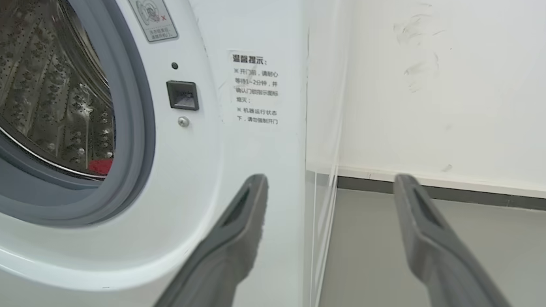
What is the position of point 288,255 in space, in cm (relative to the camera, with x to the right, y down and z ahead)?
(1.4, 9.4, 29.8)

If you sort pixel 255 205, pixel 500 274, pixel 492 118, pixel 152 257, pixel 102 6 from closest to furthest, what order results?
1. pixel 255 205
2. pixel 102 6
3. pixel 152 257
4. pixel 500 274
5. pixel 492 118

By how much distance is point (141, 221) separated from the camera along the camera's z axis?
357 millimetres

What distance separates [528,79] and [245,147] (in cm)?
76.5

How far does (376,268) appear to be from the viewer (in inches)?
27.11

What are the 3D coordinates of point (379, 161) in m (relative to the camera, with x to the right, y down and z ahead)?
(0.301, 0.020, 0.880)

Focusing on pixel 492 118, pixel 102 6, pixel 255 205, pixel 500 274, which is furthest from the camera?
pixel 492 118

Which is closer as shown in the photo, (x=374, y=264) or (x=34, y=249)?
(x=34, y=249)

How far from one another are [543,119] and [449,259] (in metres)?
0.888

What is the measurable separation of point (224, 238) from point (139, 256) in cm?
34.3

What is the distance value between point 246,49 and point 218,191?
0.122 meters

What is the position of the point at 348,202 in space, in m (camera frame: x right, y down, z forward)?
(0.216, 0.139, 0.900)

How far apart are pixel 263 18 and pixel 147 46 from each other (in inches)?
3.97

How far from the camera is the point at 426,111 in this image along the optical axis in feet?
2.550

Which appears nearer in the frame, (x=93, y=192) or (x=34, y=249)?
(x=93, y=192)

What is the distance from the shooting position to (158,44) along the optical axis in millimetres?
252

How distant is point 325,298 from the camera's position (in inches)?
25.03

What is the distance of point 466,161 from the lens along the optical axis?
31.54 inches

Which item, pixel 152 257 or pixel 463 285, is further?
pixel 152 257

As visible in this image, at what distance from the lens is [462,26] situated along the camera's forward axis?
668 millimetres

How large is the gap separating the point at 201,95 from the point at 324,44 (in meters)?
0.111

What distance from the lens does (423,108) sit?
778 millimetres

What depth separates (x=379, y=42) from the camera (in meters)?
0.739
